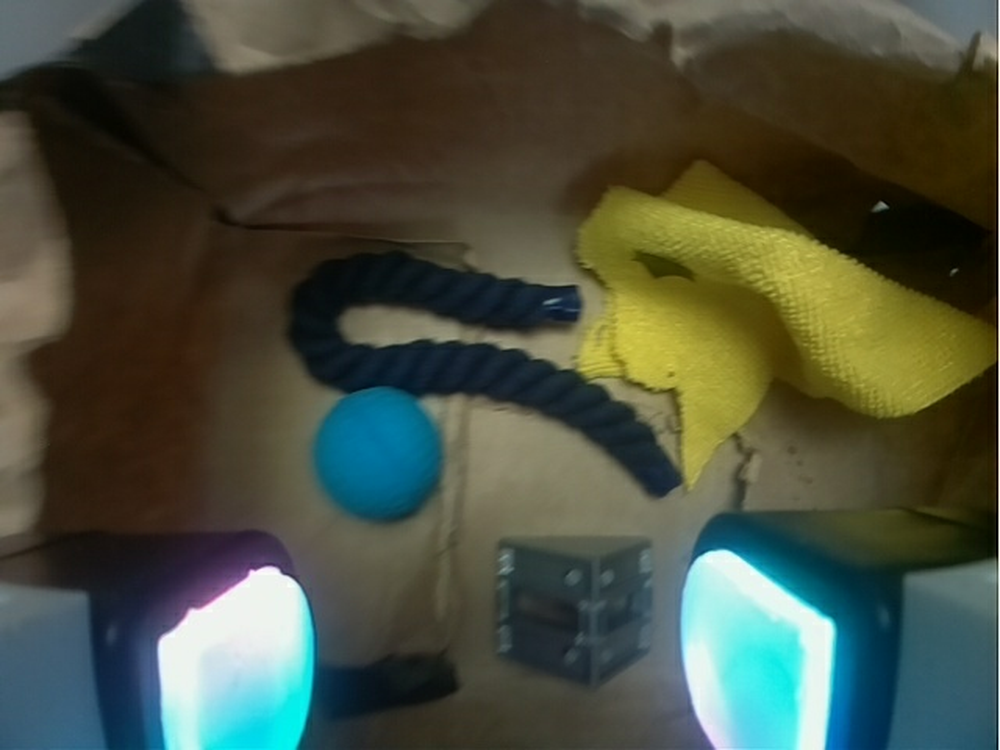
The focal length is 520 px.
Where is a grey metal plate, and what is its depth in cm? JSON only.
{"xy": [571, 607], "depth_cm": 19.5}
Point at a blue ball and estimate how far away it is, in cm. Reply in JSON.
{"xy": [377, 453], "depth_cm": 19.0}
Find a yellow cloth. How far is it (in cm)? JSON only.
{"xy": [750, 321], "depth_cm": 20.4}
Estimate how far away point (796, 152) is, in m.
0.187
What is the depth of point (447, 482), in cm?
22.4
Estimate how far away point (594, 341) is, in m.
0.237
